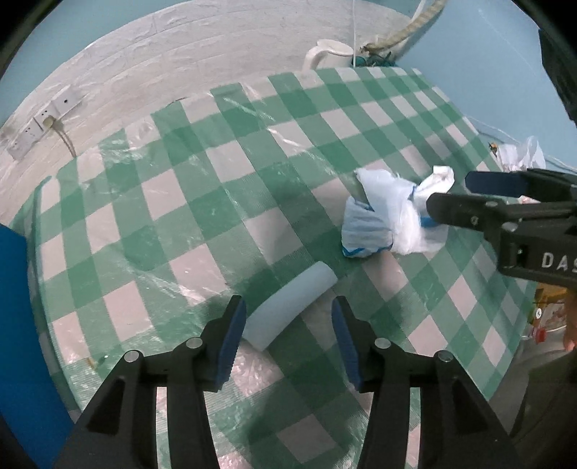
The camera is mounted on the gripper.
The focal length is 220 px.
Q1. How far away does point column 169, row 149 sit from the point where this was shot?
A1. Looks like 153 millimeters.

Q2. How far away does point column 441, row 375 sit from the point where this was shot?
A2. Looks like 53 millimeters.

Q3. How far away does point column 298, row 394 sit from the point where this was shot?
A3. Looks like 121 millimeters.

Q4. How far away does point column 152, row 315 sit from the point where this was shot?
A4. Looks like 121 millimeters.

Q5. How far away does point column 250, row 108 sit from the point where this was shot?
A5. Looks like 174 millimeters.

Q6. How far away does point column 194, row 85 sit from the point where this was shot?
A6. Looks like 543 millimeters.

